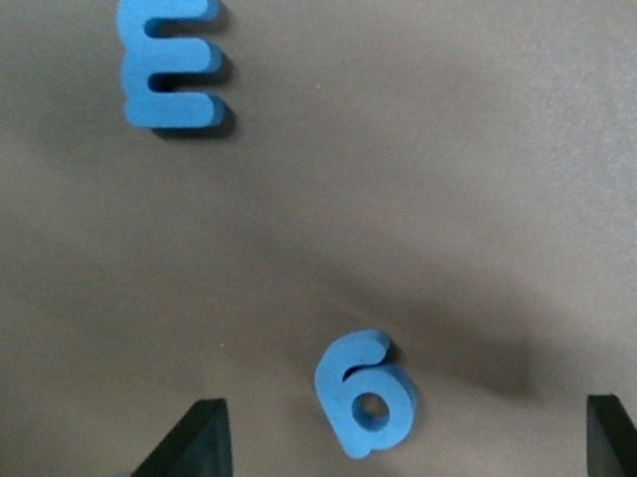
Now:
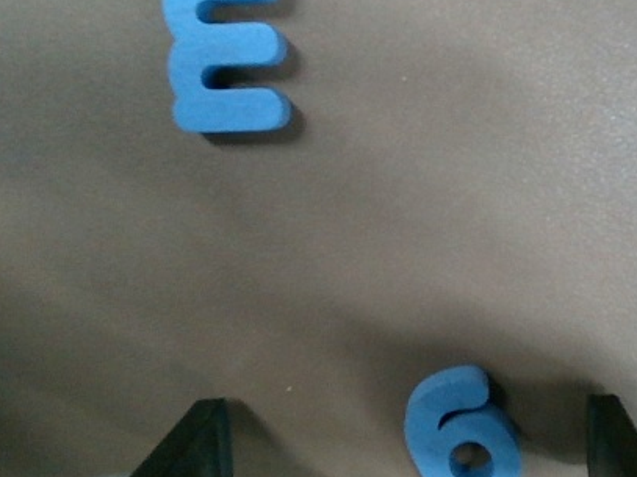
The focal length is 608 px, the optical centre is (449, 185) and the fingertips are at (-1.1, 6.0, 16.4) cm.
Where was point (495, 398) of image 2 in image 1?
[391, 356]
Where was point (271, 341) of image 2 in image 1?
[206, 304]
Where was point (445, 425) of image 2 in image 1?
[348, 378]
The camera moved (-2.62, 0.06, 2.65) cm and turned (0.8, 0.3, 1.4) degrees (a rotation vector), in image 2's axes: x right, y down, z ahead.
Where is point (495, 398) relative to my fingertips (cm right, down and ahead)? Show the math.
In image 1: (391, 356)
Lens distortion: small
Without the rotation = (391, 356) rotated by (-0.8, -0.3, -1.4) degrees = (392, 367)
Disparity in x = 392 - 495 = -103 px
Pixels from centre = 392 - 449 = -57 px
Depth = (focal length * move right - pixels from centre * move ahead) / disparity = (608 * (-2.62) - (-57) * 2.65) / (-103) = (-1592.96 - (-151.05)) / (-103) = -1441.91 / (-103) = 14.0 cm
Right of the camera = (x - centre x) * depth / focal length = (495 - 449) * 14.0 / 608 = 1.1 cm
Down from the camera = (y - centre y) * depth / focal length = (398 - 185) * 14.0 / 608 = 4.9 cm
From the fingertips = (right, down, depth) - fingertips = (1.1, 4.9, 14.0) - (-1.1, 6.0, 16.4) = (2.2, -1.1, -2.4) cm
Between the fingers? maybe
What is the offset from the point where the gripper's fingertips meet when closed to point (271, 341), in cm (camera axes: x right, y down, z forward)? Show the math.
In image 1: (206, 304)
Lens distortion: small
Without the rotation = (206, 304) rotated by (-0.8, -0.3, -1.4) degrees = (205, 319)
Disparity in x = 205 - 271 = -66 px
Pixels from centre = 205 - 449 = -244 px
Depth = (focal length * move right - pixels from centre * move ahead) / disparity = (608 * (-2.62) - (-244) * 2.65) / (-66) = (-1592.96 - (-646.6)) / (-66) = -946.36 / (-66) = 14.3 cm
Right of the camera = (x - centre x) * depth / focal length = (271 - 449) * 14.3 / 608 = -4.2 cm
Down from the camera = (y - centre y) * depth / focal length = (341 - 185) * 14.3 / 608 = 3.7 cm
From the fingertips = (right, down, depth) - fingertips = (-4.2, 3.7, 14.3) - (-1.1, 6.0, 16.4) = (-3.1, -2.3, -2.1) cm
Between the fingers? no
